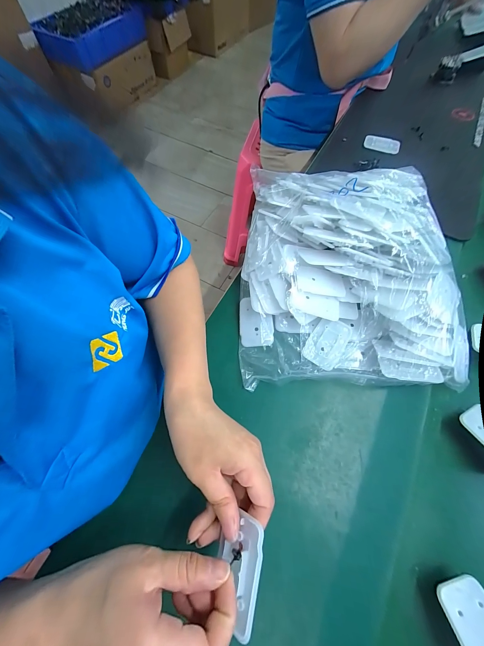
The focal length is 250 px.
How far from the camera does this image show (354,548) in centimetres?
24.5

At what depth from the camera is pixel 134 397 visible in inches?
8.87

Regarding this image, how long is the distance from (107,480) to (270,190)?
0.420 metres

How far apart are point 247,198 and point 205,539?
0.961 meters

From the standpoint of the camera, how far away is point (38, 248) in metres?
0.144

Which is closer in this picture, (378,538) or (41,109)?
(41,109)

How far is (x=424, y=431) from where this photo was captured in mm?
292

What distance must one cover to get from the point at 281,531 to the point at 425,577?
0.475 ft

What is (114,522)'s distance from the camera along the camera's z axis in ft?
0.790

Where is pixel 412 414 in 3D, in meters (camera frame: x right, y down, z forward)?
(0.205, 0.110, 0.298)

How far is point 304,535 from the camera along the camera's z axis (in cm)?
24.9

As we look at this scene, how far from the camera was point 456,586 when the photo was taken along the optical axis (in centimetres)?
22.1

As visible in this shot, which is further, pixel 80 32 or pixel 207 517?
pixel 80 32

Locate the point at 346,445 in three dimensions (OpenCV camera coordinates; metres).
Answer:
(0.119, 0.140, 0.283)

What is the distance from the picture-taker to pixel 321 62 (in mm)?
526

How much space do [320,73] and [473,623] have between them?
0.861 meters

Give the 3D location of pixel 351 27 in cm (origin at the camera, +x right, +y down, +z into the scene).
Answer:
(19.4, -52.2, 43.8)

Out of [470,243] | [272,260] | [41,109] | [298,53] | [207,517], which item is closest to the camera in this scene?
[41,109]

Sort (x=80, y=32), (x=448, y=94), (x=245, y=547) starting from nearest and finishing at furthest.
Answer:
(x=245, y=547)
(x=448, y=94)
(x=80, y=32)

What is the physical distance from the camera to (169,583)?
0.168 metres

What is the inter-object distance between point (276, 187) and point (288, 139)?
427mm

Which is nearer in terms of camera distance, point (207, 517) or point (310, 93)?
point (207, 517)

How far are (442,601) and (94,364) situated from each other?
355 millimetres
